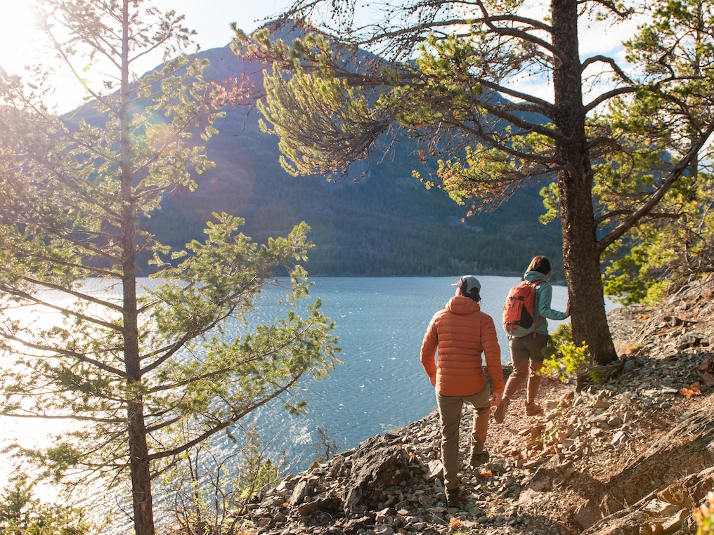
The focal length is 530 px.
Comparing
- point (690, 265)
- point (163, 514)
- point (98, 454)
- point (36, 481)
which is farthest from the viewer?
point (163, 514)

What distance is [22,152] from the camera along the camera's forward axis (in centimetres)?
497

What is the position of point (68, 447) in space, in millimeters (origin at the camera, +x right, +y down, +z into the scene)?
(-2597, 1625, 4753)

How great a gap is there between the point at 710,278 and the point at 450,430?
20.8ft

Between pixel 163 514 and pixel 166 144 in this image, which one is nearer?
pixel 166 144

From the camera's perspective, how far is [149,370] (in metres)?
5.61

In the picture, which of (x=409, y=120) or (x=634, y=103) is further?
(x=634, y=103)

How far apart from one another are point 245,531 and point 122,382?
2.02 meters

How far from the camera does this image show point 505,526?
13.8 feet

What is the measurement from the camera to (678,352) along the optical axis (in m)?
5.60

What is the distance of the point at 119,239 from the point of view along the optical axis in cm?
561

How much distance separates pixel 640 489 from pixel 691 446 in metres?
0.43

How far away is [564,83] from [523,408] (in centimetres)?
404

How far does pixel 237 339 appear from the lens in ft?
18.0

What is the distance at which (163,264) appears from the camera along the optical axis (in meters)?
5.70

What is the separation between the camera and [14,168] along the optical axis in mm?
5013

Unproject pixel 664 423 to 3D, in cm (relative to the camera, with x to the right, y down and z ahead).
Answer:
(247, 126, 424)

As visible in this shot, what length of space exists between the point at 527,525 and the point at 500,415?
7.22ft

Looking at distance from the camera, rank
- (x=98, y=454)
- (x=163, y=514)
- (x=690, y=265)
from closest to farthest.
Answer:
(x=98, y=454)
(x=690, y=265)
(x=163, y=514)

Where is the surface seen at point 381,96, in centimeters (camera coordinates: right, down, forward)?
(24, -164, 515)

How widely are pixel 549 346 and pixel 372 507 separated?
269 cm

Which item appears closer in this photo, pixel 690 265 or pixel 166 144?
pixel 166 144

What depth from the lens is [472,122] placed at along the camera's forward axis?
17.3 ft
